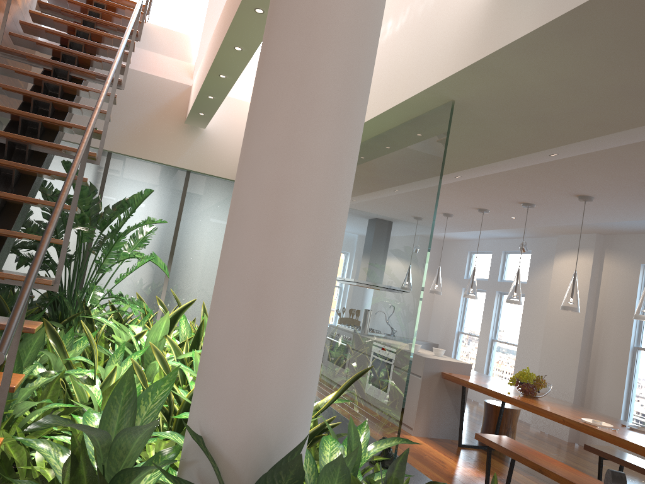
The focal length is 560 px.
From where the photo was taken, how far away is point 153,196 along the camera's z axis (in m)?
5.48

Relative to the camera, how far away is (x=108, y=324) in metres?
3.36

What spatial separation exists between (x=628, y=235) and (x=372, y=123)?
5382mm

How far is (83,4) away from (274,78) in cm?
404

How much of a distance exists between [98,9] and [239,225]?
415 centimetres

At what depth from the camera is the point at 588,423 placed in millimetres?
4237

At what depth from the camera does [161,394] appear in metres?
1.65

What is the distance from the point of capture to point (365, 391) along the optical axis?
2.70 m

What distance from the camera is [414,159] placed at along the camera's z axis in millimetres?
2708

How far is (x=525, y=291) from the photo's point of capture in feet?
28.1

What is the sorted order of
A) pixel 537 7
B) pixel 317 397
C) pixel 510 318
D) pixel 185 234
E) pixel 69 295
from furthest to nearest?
1. pixel 510 318
2. pixel 185 234
3. pixel 69 295
4. pixel 317 397
5. pixel 537 7

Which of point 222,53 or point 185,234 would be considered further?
point 185,234

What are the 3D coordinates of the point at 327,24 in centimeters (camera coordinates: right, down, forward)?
(1, -56, 145)

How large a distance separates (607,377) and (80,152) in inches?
268

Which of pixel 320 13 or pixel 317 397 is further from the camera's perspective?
pixel 317 397

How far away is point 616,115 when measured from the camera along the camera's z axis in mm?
2317

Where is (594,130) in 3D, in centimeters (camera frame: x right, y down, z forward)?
(123, -50, 253)

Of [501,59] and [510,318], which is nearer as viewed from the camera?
[501,59]

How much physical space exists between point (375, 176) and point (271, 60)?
5.56ft

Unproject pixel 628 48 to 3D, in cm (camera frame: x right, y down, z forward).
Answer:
(98, -62, 178)

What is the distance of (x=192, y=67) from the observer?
5706 mm

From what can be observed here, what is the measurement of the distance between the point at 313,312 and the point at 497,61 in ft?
4.01

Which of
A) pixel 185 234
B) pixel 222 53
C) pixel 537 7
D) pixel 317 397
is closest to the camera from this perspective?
pixel 537 7
